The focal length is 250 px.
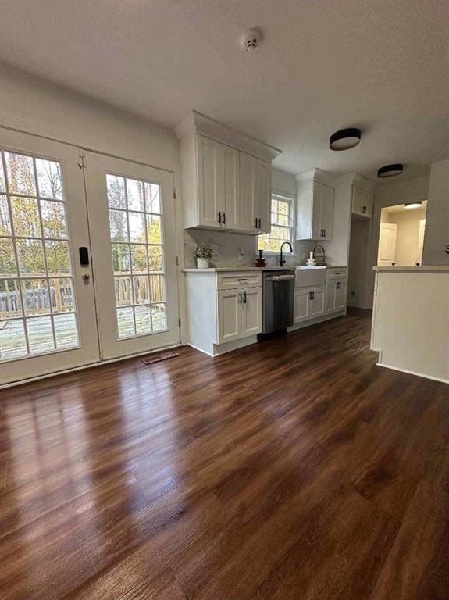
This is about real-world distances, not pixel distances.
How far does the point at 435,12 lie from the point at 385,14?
0.30 m

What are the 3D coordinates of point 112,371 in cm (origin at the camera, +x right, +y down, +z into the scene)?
(-108, 69, 238)

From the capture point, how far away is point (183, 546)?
35.2 inches

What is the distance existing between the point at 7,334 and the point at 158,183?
6.66 feet

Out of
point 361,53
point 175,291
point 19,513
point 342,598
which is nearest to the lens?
point 342,598

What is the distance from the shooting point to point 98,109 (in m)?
2.32

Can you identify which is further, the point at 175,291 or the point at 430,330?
the point at 175,291

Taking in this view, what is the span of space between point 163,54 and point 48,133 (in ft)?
3.82

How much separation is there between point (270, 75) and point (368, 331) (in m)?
3.28

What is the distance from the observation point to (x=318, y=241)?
4.81 metres

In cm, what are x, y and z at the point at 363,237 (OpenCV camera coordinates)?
(297, -134, 527)

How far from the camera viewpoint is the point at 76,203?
2.27m

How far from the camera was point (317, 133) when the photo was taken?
291 cm

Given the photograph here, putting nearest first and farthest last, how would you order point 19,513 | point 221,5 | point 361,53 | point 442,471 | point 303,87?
point 19,513
point 442,471
point 221,5
point 361,53
point 303,87

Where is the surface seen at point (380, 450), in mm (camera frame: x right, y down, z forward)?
(854, 822, 1347)

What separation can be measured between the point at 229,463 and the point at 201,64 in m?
2.72

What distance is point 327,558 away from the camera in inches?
33.4

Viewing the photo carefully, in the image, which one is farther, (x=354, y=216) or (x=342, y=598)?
(x=354, y=216)

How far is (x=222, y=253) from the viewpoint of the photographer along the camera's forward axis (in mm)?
3377

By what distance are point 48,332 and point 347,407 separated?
2.56 m

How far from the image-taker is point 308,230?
4.27 m

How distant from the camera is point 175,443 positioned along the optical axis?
1416mm

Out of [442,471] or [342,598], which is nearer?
[342,598]
